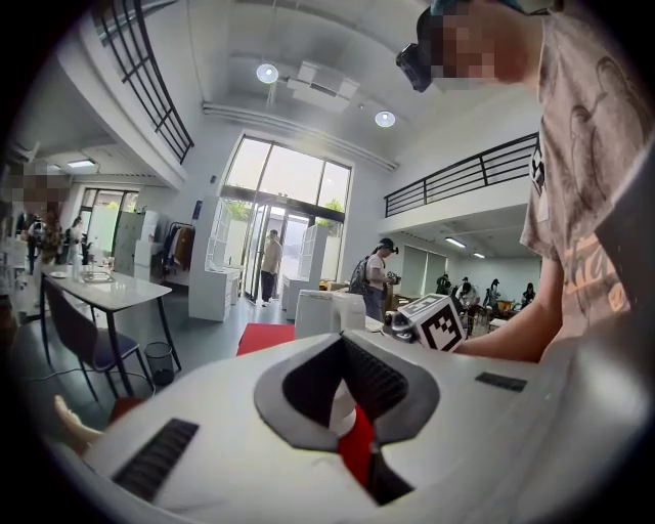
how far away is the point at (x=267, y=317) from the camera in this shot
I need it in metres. 2.26
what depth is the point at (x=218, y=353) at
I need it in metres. 1.10
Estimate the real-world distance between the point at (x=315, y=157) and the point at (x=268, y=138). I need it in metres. 1.32
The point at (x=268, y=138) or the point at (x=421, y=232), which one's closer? point at (x=268, y=138)
